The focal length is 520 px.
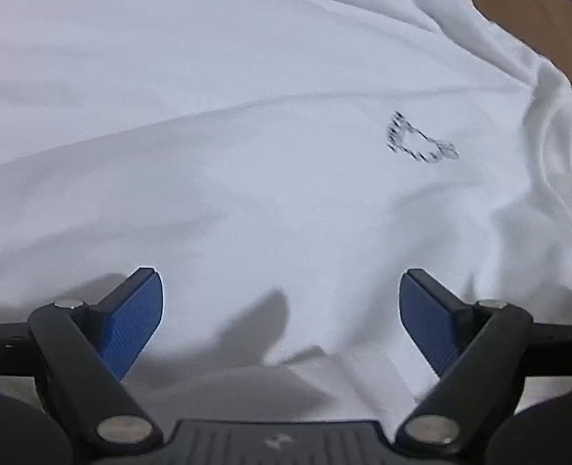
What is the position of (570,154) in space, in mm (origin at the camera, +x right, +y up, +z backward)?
(191, 48, -314)

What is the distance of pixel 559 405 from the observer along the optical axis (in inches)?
2.60

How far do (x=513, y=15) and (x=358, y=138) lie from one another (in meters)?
0.300

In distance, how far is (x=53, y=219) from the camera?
0.632 ft

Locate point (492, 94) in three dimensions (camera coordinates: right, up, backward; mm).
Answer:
(140, 90, -329)

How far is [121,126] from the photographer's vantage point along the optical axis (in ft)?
0.748

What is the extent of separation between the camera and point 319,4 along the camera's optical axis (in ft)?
1.084

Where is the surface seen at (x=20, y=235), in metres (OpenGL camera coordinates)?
(-0.102, -0.003, -0.185)

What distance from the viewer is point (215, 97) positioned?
254 mm

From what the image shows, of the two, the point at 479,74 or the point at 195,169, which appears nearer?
the point at 195,169

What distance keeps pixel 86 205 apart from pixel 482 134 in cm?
22.8

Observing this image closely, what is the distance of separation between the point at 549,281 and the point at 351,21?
206 mm

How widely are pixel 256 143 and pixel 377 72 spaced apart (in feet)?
0.349

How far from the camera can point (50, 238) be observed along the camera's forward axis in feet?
0.617

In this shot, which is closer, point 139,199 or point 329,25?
point 139,199

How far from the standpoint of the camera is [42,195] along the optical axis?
0.197 metres

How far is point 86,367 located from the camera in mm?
81

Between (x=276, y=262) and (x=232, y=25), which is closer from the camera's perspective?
(x=276, y=262)

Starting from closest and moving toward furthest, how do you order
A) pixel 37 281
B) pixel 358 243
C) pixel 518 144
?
pixel 37 281 → pixel 358 243 → pixel 518 144

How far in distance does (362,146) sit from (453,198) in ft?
0.178

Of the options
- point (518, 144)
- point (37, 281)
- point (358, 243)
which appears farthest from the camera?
point (518, 144)

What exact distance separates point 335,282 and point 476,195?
10.3 cm

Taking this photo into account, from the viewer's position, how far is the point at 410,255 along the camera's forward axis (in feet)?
0.774
